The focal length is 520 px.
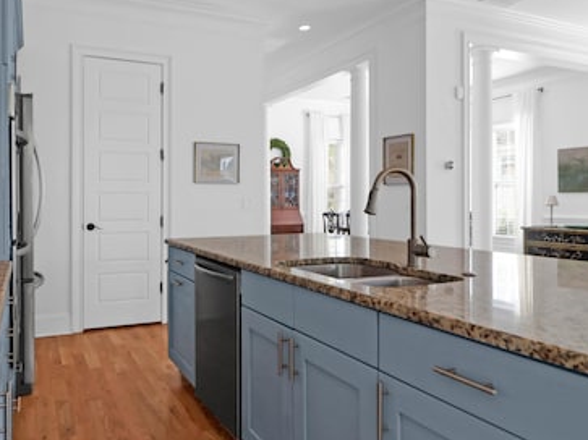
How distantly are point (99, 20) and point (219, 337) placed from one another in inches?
131

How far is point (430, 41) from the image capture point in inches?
183

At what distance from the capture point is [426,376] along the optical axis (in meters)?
1.18

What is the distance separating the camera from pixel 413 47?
4.74 m

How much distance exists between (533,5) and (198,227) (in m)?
3.77

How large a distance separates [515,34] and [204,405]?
15.3 feet

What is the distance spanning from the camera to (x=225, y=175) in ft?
16.2

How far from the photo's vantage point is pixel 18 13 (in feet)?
9.25

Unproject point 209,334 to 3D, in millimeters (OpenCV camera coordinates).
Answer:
(-402, 537, 2422)

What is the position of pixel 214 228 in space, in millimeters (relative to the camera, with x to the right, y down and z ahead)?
(-774, 86, 4942)

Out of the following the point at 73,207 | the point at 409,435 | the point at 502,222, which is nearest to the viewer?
the point at 409,435

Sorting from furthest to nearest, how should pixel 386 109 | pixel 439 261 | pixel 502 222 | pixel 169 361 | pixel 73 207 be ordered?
pixel 502 222 > pixel 386 109 > pixel 73 207 > pixel 169 361 > pixel 439 261

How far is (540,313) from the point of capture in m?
1.16

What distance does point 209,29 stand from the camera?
4865 mm

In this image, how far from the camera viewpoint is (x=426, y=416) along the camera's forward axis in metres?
1.18

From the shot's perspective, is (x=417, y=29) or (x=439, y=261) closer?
(x=439, y=261)

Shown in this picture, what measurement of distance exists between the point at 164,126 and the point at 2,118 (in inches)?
103

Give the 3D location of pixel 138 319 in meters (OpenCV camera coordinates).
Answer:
(-1.39, 0.88, 4.51)

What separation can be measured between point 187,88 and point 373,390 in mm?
3959

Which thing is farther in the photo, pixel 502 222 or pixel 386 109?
pixel 502 222

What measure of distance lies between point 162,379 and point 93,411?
1.82ft

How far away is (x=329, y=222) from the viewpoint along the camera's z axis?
31.7ft
